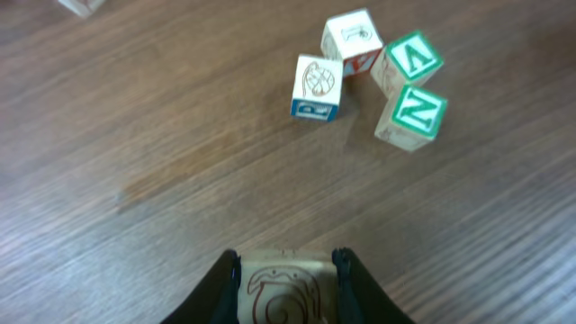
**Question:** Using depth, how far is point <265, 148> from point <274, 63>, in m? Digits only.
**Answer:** 0.066

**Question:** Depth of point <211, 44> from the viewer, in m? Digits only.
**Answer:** 0.218

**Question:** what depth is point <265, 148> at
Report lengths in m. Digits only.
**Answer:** 0.202

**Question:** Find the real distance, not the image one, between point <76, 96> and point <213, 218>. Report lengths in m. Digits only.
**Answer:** 0.133

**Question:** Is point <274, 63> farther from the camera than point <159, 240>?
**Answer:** yes

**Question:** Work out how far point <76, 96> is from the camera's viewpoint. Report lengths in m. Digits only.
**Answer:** 0.206

